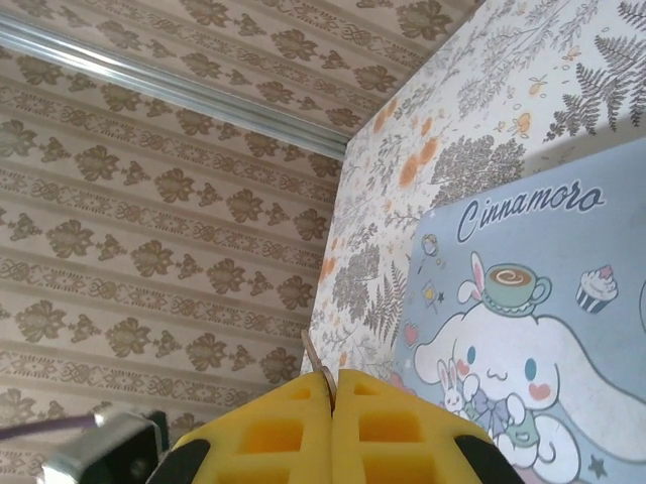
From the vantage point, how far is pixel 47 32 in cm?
67.5

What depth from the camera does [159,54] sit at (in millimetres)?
683

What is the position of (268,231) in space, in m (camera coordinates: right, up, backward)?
(-0.113, 0.020, -0.781)

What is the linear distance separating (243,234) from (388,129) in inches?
13.68

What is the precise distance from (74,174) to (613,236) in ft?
2.58

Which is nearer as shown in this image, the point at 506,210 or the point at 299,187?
the point at 506,210

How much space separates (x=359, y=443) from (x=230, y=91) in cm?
78.5

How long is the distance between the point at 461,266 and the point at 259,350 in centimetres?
60.4

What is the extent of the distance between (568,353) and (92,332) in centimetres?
72.4

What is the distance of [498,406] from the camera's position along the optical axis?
0.16 m

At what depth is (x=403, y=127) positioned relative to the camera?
526mm

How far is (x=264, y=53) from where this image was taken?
62.8 cm

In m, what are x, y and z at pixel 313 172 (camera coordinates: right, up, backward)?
(-0.026, 0.144, -0.828)

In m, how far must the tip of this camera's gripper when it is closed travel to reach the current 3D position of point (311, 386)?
0.01

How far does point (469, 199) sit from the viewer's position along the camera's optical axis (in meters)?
0.21

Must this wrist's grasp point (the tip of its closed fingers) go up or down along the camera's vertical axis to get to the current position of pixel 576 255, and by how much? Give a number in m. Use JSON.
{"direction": "up", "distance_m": 0.031}

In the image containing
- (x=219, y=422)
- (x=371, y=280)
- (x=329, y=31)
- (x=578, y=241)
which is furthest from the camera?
(x=329, y=31)

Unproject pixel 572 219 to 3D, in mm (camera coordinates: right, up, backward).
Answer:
(93, 8, -147)

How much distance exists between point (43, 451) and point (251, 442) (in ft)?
2.38

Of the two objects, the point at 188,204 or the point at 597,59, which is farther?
the point at 188,204

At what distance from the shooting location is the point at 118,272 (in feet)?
2.26

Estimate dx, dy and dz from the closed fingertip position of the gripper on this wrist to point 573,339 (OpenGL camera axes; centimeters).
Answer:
(8.5, 0.2, -4.2)

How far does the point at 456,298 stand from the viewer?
20.2cm

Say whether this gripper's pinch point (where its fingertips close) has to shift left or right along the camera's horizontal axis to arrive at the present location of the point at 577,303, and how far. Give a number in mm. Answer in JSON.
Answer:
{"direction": "right", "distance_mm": 87}

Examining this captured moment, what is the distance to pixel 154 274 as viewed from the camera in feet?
2.32

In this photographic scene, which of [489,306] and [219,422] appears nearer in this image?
[219,422]

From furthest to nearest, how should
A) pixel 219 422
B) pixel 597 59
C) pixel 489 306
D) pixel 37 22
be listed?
pixel 37 22, pixel 597 59, pixel 489 306, pixel 219 422
